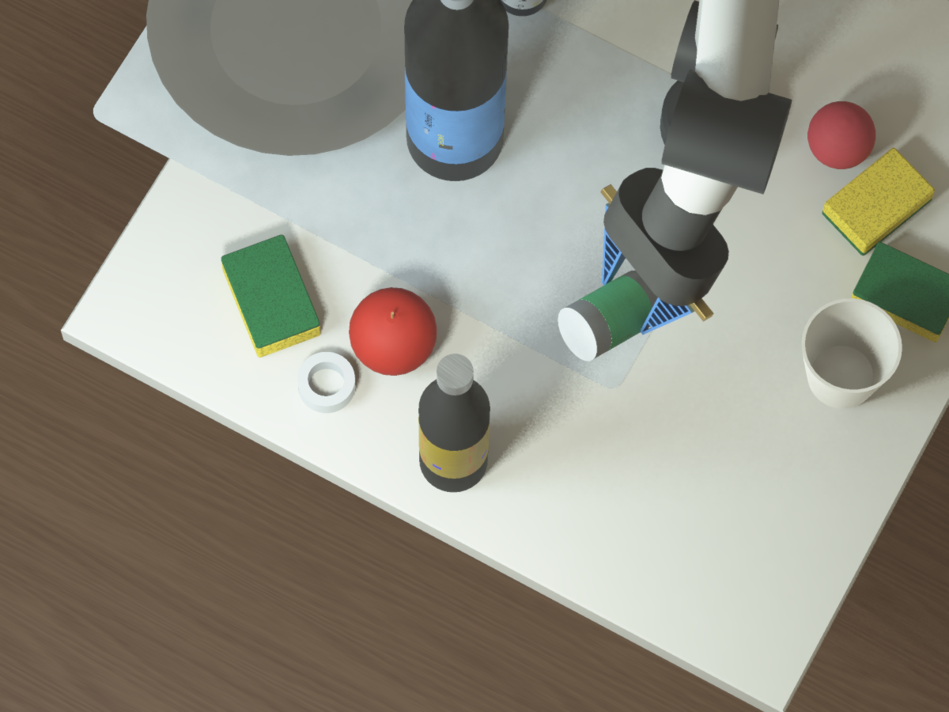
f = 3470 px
Prompt: For this image, determine the depth of point x=383, y=331.
Response: 9.8 feet

Prompt: For this image, determine the depth of the bottle at x=606, y=316.
Response: 8.6 feet

Prompt: For this image, determine the depth of point x=497, y=195.
Response: 10.2 feet

Prompt: For this image, determine the depth of the sponge at x=270, y=296.
Response: 10.0 feet

Prompt: For this image, determine the depth of point x=276, y=579.
Response: 12.3 feet

Prompt: For this image, determine the depth of point x=846, y=522.
Response: 9.9 feet

Prompt: Who's farther from the camera here, point x=33, y=589 or point x=299, y=391?
Response: point x=33, y=589

